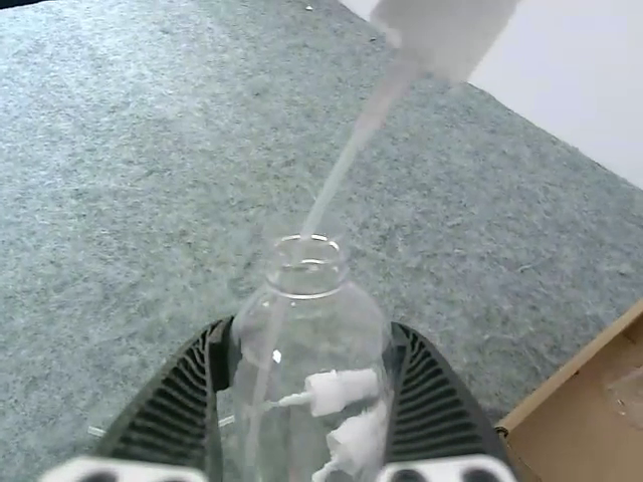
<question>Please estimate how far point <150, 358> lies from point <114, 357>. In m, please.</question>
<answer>Approximately 0.018 metres.</answer>
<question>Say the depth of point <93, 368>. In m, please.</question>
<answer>Approximately 0.233 metres.</answer>
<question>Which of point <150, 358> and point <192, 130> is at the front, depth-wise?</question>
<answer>Point <150, 358>.</answer>
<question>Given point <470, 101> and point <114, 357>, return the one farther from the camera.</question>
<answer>Point <470, 101>.</answer>
